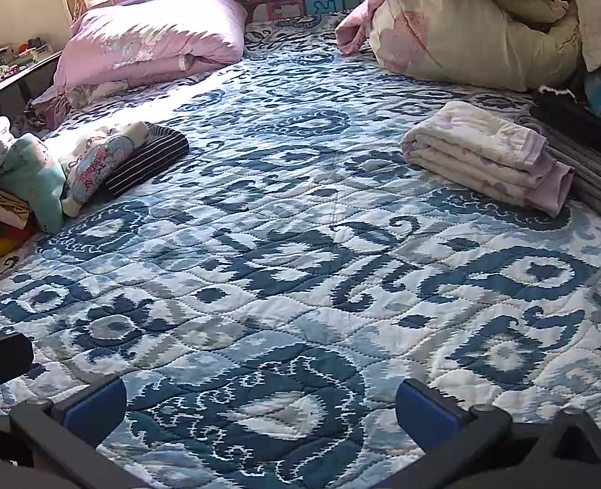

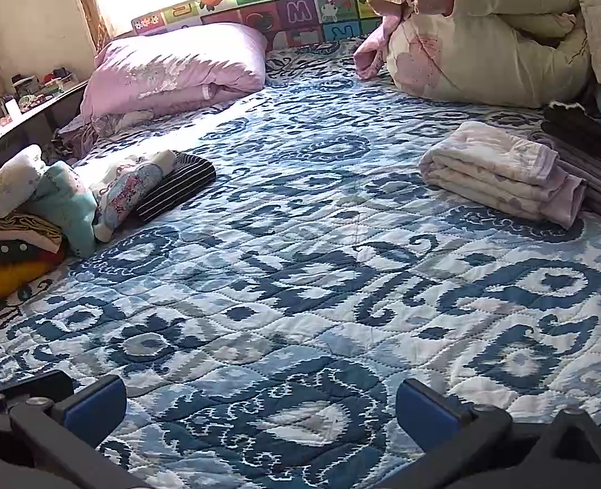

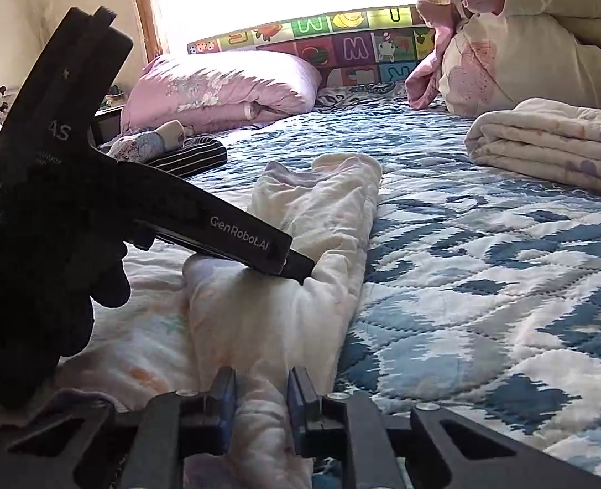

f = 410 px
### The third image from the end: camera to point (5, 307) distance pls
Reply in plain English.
That's 46 centimetres.

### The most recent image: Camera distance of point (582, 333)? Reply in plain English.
The depth is 16 centimetres.

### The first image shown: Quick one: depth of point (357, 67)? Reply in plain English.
Roughly 108 centimetres from the viewpoint.

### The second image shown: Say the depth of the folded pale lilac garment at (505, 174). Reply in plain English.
Looks like 52 centimetres.

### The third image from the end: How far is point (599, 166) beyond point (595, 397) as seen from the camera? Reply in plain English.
About 18 centimetres further away.

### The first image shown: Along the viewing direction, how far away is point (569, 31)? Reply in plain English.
The depth is 69 centimetres.

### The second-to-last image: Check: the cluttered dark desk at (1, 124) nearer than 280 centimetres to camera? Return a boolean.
True

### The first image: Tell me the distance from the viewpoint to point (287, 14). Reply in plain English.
163 centimetres from the camera.

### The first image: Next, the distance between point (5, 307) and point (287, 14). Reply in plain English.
Around 166 centimetres, point to point.

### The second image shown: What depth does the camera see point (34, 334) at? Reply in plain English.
Roughly 48 centimetres.

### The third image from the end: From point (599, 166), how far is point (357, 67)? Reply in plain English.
Straight line: 77 centimetres.

